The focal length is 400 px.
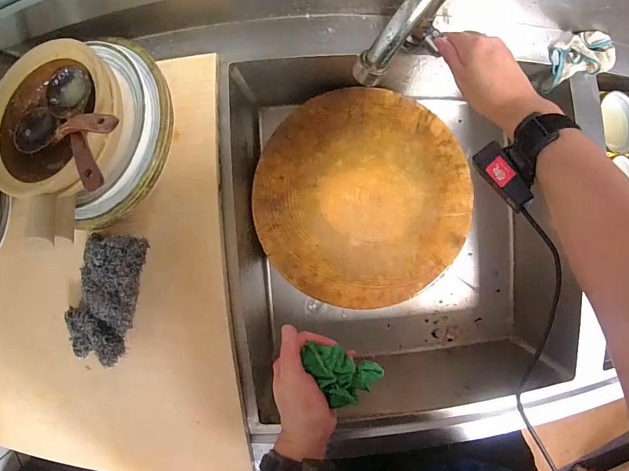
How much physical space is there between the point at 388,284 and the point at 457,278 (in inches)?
7.47

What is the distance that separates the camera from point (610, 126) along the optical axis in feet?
1.835

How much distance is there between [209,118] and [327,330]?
0.458 meters

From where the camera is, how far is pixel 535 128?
0.318 meters

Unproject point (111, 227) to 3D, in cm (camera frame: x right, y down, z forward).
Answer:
(-25.8, -0.9, 46.4)

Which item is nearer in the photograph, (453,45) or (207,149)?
(453,45)

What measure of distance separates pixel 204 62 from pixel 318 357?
0.380 meters

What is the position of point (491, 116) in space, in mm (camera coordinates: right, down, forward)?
(178, -121, 366)

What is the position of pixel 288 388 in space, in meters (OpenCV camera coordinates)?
(-0.029, 0.159, 0.399)

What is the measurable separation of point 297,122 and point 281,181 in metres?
0.098

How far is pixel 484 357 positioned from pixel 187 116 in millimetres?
687

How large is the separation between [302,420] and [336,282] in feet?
0.949

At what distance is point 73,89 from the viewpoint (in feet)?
1.229

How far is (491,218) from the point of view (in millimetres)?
745

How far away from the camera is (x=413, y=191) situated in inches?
25.12

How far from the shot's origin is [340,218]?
639 millimetres

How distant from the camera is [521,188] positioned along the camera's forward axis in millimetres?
340

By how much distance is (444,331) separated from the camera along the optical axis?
2.427 feet

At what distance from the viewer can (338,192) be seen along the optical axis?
0.639m
